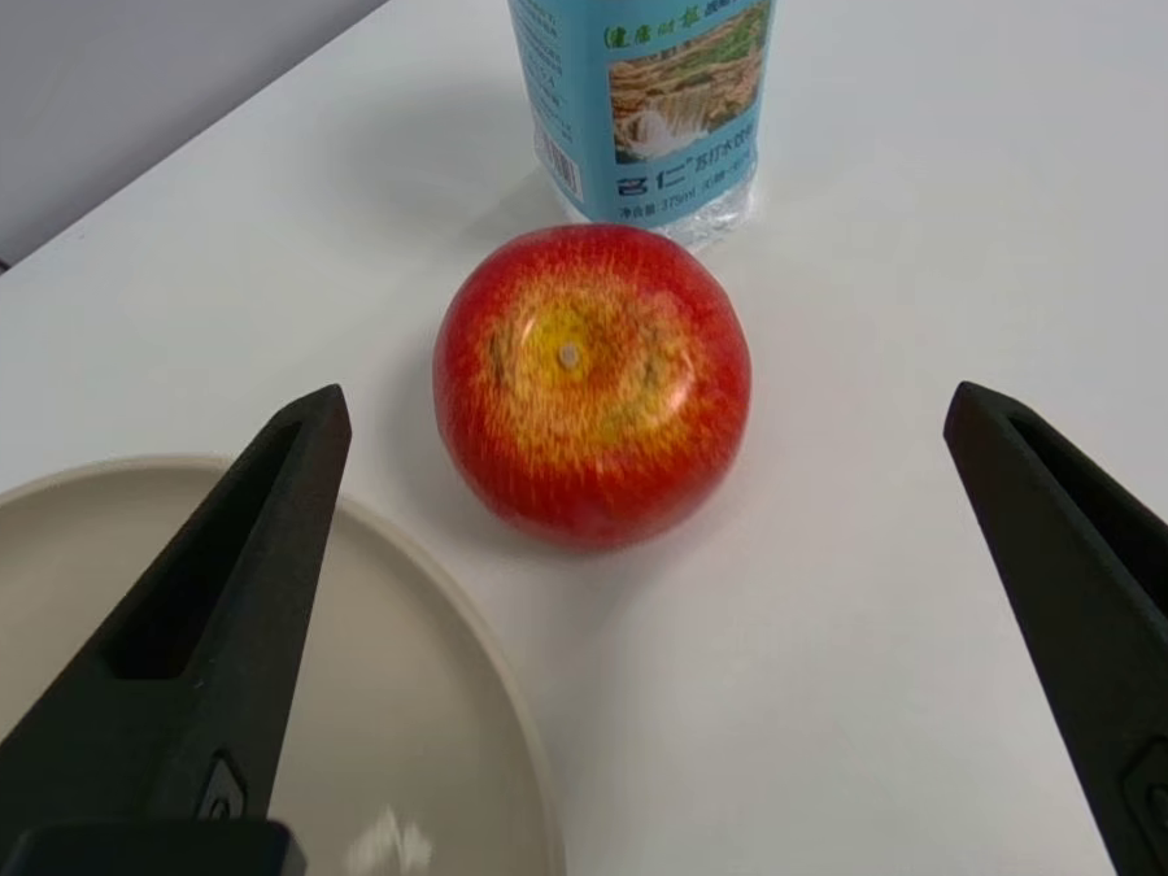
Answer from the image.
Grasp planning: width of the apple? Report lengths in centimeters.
7.0 cm.
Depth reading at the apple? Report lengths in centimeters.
17.4 cm.
